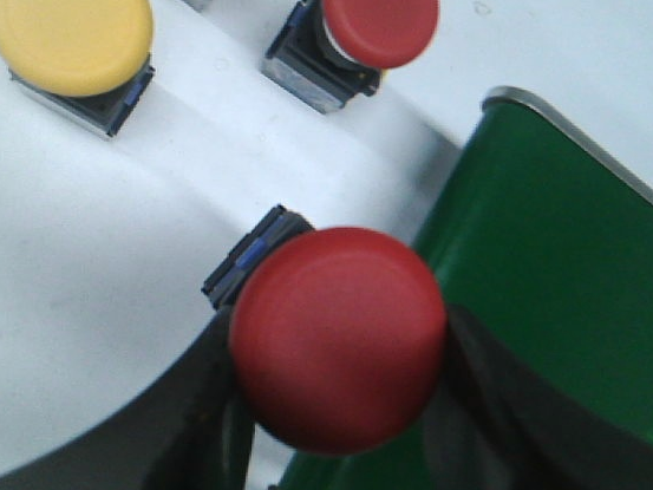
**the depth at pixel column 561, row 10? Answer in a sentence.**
In this image, the depth of pixel column 561, row 10 is roughly 28.7 cm.

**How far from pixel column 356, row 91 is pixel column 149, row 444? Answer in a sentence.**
The segment joining pixel column 149, row 444 and pixel column 356, row 91 has a length of 16.9 cm.

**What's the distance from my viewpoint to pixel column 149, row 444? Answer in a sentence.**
The distance between the lens and pixel column 149, row 444 is 6.7 cm.

